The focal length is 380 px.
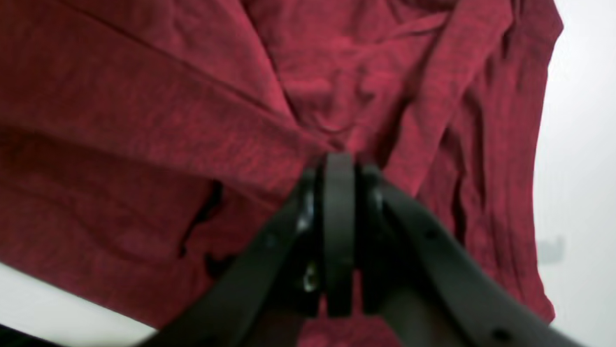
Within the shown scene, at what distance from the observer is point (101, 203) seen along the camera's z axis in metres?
0.191

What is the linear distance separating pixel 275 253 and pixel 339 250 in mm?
20

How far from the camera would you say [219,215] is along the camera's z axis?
7.36 inches

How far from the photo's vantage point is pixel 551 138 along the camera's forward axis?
20.5 cm

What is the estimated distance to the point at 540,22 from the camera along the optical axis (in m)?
0.203

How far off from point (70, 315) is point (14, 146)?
8.5 cm

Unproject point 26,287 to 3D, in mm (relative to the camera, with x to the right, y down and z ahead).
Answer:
(-139, 57, 202)

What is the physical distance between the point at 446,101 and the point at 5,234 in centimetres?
22.7

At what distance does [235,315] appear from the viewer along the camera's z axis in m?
0.063

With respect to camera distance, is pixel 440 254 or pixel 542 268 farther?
pixel 542 268

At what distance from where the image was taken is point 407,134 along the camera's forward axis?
0.606ft

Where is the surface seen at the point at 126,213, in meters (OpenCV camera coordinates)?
(-0.086, 0.019, 0.192)

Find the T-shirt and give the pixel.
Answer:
(109, 101)

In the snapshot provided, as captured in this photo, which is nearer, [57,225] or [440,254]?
[440,254]

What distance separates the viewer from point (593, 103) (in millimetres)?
206

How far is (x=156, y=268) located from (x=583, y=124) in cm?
24.4

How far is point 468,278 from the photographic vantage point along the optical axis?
0.215ft
